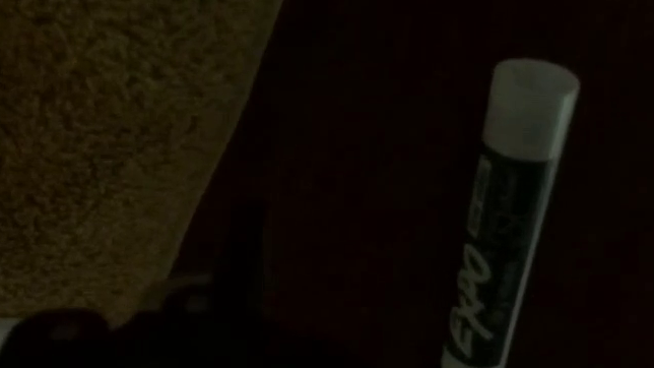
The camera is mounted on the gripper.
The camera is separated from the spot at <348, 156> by 17.6 cm.
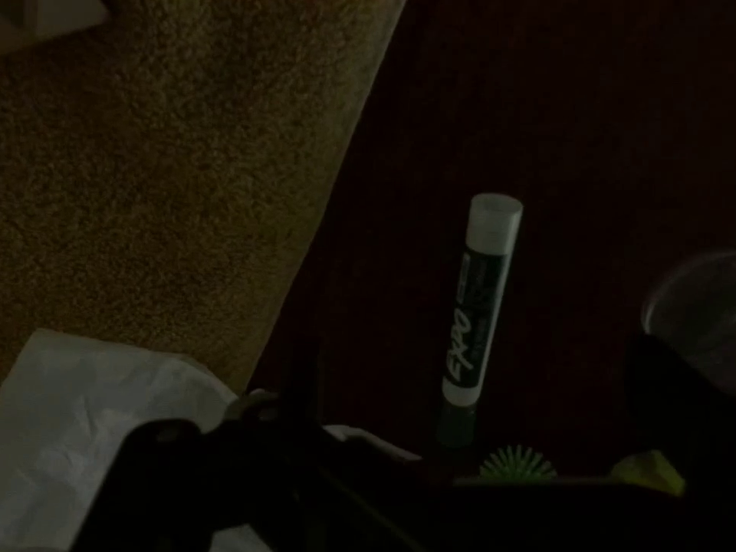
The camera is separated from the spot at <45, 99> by 17.4 cm.
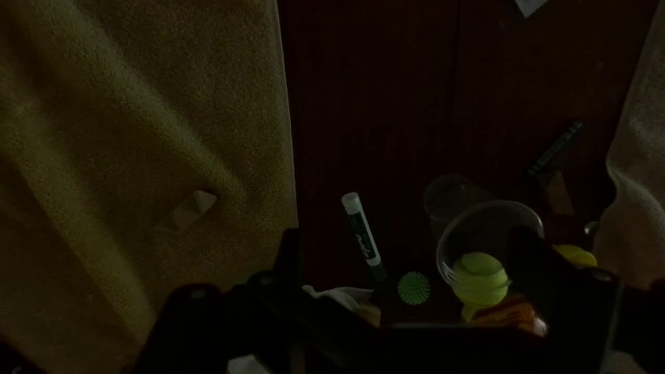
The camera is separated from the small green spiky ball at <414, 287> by 45.8 cm.
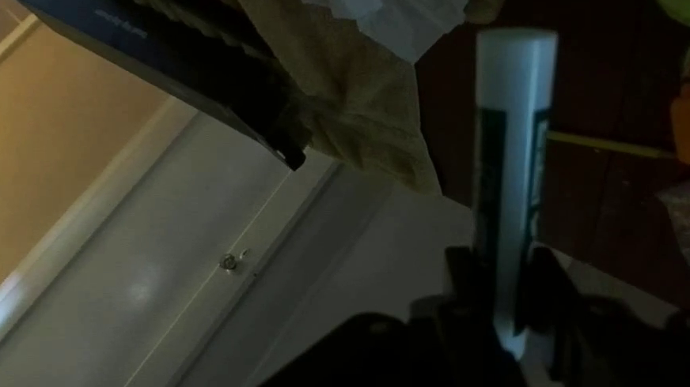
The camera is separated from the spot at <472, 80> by 47.1 cm.
